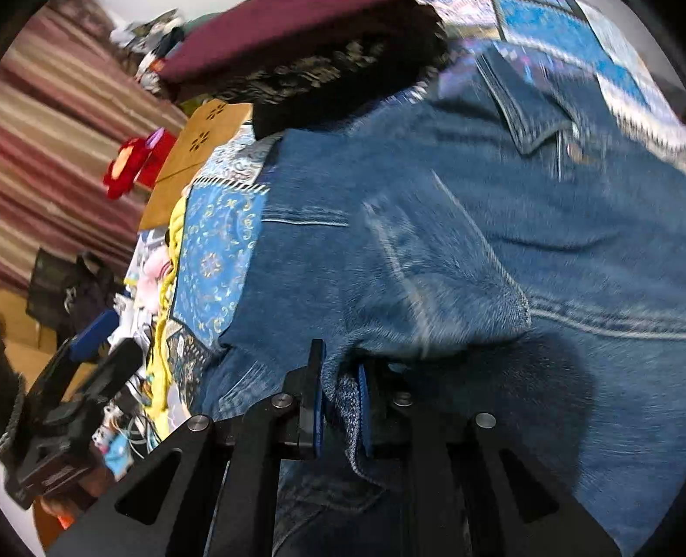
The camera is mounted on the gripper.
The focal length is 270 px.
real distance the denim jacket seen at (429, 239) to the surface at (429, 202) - 3cm.
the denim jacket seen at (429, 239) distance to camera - 14cm.
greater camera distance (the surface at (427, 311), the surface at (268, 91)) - The surface at (268, 91).
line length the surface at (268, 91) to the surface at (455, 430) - 36cm.
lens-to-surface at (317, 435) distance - 7cm.
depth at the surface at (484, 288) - 11cm.
